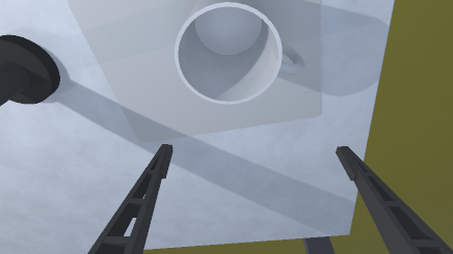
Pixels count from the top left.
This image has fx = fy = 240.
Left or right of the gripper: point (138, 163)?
left

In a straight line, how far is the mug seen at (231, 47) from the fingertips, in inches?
7.7 inches

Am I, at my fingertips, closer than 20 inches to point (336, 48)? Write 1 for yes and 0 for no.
1

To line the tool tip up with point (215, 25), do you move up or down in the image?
up

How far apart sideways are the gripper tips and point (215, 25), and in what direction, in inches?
left 1.1 inches

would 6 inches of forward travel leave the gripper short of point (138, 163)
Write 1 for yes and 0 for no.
1

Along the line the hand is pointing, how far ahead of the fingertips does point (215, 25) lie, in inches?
7.7 inches

